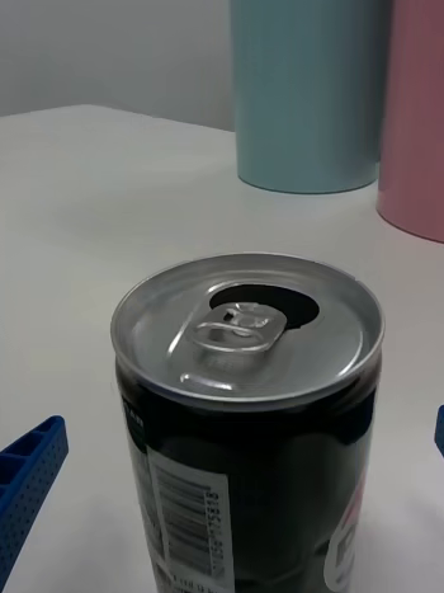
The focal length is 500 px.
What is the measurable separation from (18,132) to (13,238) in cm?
43.7

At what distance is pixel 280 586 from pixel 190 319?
5.7cm

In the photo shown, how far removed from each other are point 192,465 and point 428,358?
194 mm

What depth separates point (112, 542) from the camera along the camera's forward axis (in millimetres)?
170

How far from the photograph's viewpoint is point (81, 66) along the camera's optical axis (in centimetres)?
150.5

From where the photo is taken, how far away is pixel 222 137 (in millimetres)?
692

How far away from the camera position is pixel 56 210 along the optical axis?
458 mm

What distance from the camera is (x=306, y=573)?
0.101 metres

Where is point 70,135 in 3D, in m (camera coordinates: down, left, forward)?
(-0.237, 0.222, 0.735)

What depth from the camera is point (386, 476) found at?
0.611 feet

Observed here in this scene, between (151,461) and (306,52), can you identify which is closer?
(151,461)

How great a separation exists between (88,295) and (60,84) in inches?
54.30

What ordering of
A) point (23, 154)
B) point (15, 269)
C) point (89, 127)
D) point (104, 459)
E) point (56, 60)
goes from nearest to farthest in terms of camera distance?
point (104, 459)
point (15, 269)
point (23, 154)
point (89, 127)
point (56, 60)

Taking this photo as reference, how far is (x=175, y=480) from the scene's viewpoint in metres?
0.090

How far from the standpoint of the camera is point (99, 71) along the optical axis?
155.0cm

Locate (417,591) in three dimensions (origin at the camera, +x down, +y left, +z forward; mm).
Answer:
(90, -60, 149)

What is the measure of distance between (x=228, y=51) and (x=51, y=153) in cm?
145.8

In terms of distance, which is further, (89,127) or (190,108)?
(190,108)

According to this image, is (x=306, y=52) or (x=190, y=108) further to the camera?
(x=190, y=108)

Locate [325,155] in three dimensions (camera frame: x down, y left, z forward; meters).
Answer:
(-0.129, -0.095, 0.450)

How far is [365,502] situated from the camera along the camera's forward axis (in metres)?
0.178

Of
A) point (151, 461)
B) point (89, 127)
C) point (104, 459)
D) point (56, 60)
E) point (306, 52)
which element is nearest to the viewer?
point (151, 461)

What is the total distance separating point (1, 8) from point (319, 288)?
1.532 meters
